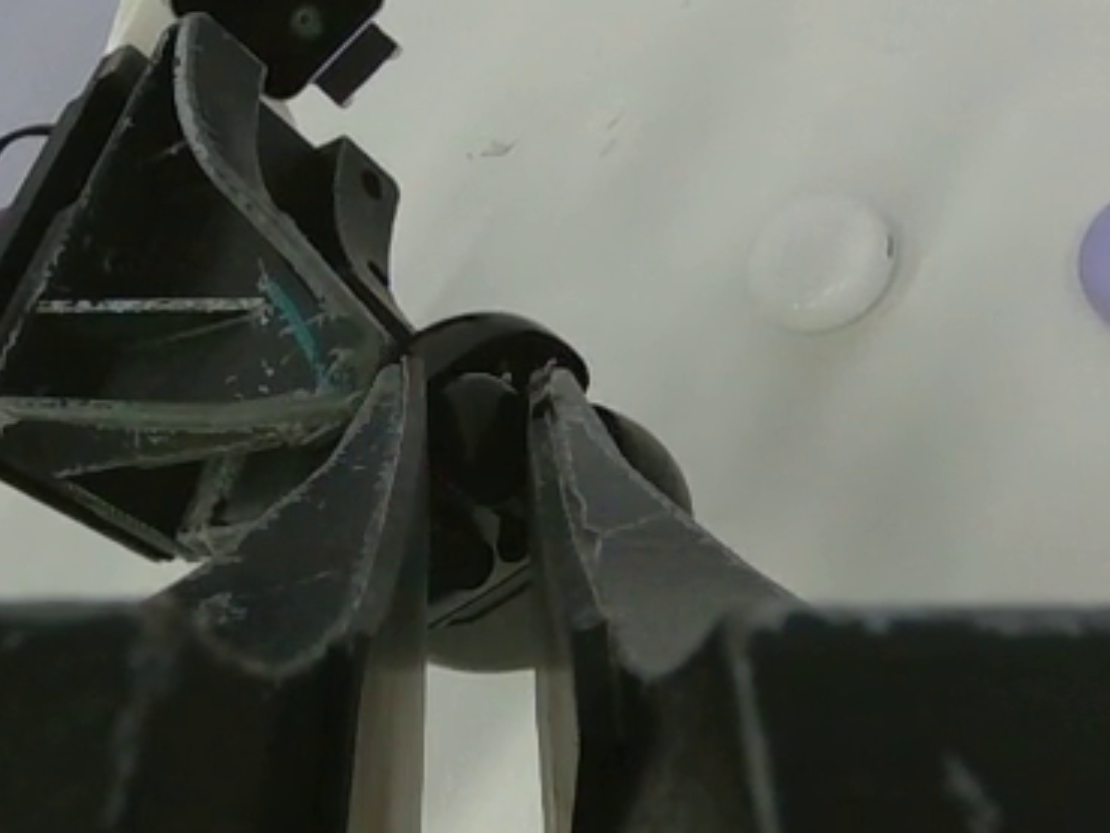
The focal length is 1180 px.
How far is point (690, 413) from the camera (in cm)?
39.3
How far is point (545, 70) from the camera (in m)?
0.560
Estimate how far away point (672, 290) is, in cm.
43.1
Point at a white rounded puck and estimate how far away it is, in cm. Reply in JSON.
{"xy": [822, 254], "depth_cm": 38.8}
